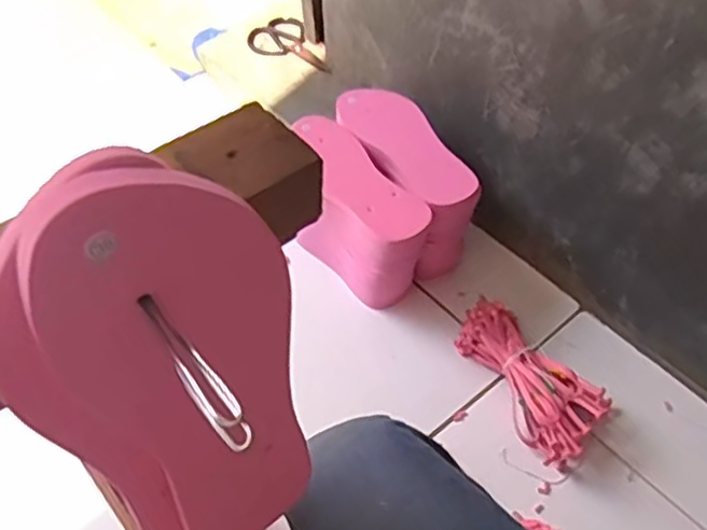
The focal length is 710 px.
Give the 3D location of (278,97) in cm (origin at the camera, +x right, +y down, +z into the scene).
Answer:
(-12.2, -27.2, 114.7)

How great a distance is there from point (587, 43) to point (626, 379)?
39.9 centimetres

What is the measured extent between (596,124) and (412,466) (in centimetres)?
46.7

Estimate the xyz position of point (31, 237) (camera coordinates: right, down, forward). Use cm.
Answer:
(-10.1, -0.9, 22.2)

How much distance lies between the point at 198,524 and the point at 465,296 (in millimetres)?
626

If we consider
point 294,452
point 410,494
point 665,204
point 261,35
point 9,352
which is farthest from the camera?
point 261,35

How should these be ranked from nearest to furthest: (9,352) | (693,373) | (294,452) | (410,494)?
(9,352) → (294,452) → (410,494) → (693,373)

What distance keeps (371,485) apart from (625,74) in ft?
1.585

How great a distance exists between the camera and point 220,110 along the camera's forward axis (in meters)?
1.269

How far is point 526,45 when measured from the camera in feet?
2.570

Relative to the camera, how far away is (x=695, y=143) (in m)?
0.672

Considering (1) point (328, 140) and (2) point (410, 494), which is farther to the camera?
(1) point (328, 140)

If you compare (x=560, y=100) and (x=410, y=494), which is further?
(x=560, y=100)

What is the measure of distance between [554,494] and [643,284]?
0.262 metres

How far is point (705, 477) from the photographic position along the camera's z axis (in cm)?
77.1

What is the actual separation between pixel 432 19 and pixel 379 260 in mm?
309

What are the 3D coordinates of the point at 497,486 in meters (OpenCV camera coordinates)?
(0.161, 0.248, 0.791)

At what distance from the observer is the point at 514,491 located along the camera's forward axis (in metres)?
0.784

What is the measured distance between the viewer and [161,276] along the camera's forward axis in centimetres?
25.8

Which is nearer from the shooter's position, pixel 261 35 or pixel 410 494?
pixel 410 494

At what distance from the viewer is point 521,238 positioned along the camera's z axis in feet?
3.120

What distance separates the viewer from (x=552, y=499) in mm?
772

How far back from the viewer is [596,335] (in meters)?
0.891
